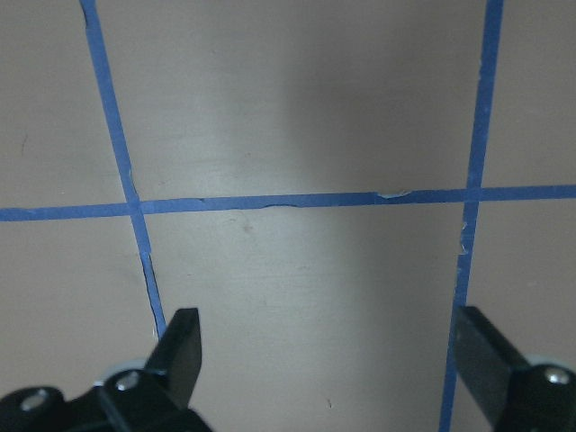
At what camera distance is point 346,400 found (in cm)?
36.8

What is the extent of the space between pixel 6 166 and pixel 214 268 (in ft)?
0.540

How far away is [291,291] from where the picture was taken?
326mm

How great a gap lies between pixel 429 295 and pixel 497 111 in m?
0.141

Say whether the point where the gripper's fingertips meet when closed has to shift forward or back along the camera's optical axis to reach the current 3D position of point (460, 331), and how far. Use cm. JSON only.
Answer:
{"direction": "back", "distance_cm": 2.3}

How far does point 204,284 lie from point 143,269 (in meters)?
0.049

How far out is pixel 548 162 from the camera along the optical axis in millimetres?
276

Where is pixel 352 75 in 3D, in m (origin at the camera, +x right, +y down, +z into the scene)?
(0.036, -0.087, 0.262)

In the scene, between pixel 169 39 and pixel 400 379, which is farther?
pixel 400 379

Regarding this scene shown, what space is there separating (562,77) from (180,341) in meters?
0.267

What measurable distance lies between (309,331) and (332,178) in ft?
0.429

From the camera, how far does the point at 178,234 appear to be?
31.3cm

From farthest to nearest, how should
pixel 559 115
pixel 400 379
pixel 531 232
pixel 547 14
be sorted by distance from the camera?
pixel 400 379 → pixel 531 232 → pixel 559 115 → pixel 547 14

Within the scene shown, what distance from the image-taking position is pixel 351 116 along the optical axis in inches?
10.71

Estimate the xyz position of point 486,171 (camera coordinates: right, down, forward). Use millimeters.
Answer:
(128, -29, 281)

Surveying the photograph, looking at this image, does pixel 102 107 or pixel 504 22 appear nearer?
pixel 504 22

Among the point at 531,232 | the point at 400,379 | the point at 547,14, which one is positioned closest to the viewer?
the point at 547,14

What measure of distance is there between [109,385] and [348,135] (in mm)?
217

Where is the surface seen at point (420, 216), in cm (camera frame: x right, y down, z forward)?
(8.8, 0.1, 29.6)

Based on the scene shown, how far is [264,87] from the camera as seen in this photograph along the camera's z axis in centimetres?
26.8

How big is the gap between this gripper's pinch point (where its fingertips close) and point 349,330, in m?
0.190

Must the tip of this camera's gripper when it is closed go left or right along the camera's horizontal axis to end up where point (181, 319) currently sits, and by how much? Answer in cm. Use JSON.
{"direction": "left", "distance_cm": 4.8}

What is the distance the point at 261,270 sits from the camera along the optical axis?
1.052 feet

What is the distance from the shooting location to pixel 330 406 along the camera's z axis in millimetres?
372

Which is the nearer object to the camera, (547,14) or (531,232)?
(547,14)

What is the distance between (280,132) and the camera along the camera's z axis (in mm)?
279

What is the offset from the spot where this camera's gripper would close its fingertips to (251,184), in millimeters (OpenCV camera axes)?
(-42, -60, 135)
